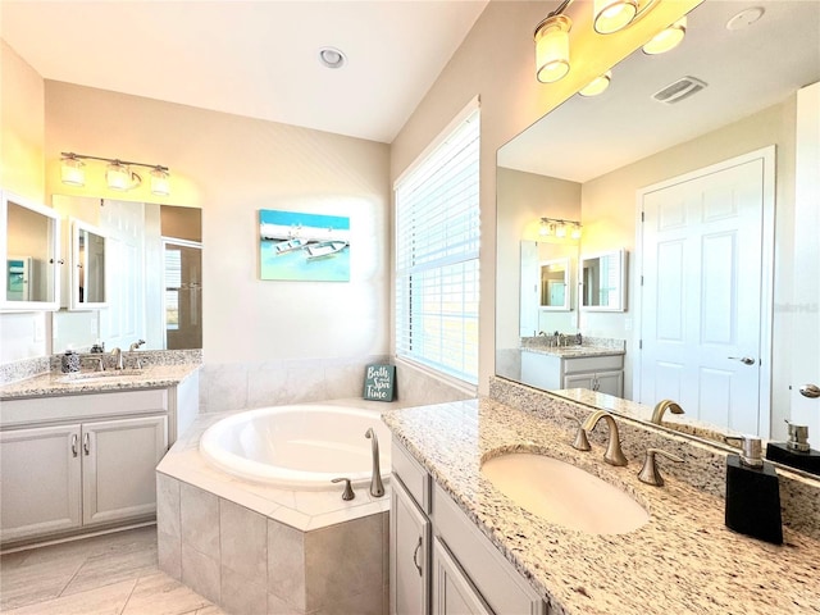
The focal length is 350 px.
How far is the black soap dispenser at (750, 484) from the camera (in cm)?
64.5
